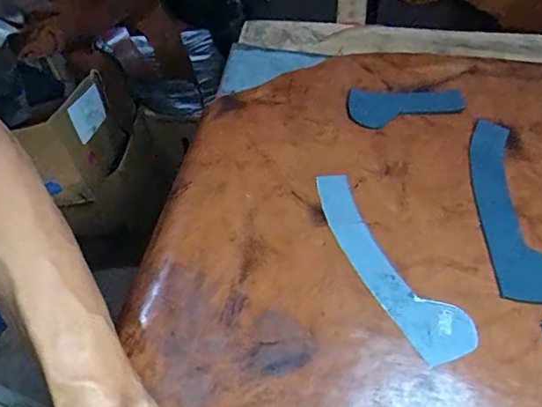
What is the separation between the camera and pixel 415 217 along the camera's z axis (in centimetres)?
46.9

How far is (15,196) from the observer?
32.5cm

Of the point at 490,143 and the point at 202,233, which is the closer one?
the point at 202,233

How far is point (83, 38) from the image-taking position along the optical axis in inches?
60.23

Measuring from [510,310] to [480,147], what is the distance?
180 mm

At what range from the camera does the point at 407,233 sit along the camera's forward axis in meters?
0.458

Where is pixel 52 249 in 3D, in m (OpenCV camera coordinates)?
(-0.139, 0.029, 0.325)

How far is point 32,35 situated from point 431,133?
4.615 feet

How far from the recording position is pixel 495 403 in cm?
35.8

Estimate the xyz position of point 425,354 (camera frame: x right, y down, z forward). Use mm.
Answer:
(115, 113, 383)

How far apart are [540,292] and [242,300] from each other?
9.40 inches

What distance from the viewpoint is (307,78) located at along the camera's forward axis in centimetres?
57.3

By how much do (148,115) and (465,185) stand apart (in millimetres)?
1192

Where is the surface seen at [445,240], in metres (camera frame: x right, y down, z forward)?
(0.152, 0.032, 0.448)

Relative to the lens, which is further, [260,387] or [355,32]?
[355,32]

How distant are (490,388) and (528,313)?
0.075 meters

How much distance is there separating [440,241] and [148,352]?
260 millimetres

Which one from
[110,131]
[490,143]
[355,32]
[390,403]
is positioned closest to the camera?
[390,403]

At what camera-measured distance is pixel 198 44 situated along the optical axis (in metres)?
1.380

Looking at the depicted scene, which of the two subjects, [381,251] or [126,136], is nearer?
[381,251]

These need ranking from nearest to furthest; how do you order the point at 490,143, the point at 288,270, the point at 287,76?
the point at 288,270 < the point at 490,143 < the point at 287,76

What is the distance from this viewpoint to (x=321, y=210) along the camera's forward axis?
1.541 ft

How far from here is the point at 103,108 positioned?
52.57 inches
